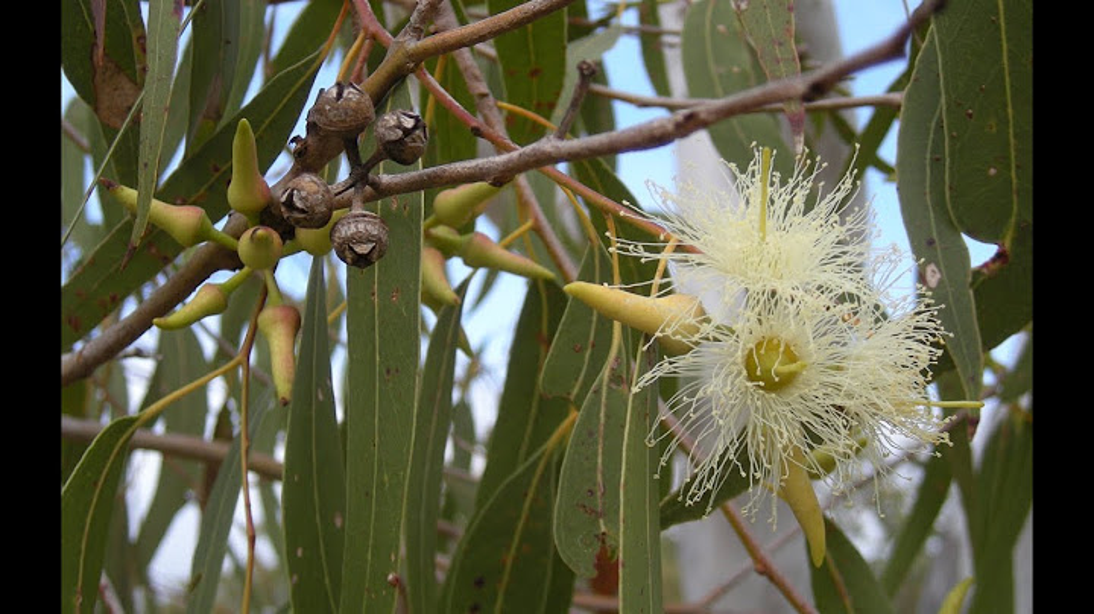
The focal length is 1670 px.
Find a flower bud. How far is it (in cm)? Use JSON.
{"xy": [646, 313], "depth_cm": 22.8}
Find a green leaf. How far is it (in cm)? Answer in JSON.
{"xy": [936, 216], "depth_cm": 25.8}
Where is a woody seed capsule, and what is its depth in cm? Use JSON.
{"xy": [342, 110], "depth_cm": 22.8}
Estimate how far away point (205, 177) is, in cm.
27.7
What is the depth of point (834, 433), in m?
0.252
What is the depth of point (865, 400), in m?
0.246
